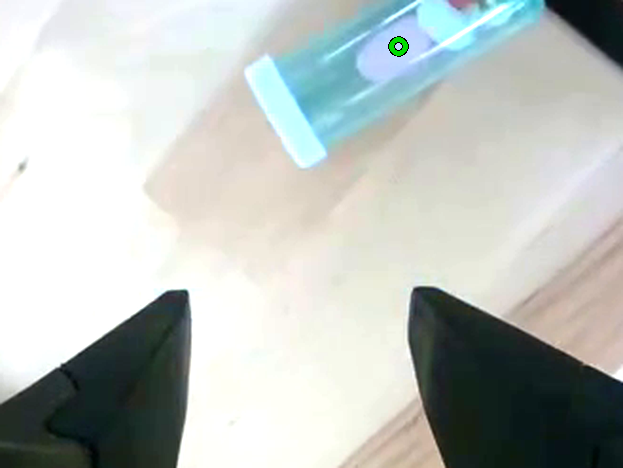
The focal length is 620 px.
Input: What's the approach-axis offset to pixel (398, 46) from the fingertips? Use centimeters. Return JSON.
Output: {"answer_cm": 5.3}
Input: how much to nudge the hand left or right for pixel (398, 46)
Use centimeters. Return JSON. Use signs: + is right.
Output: {"right_cm": 2.6}
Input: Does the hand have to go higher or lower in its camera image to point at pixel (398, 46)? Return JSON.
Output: {"answer": "up"}
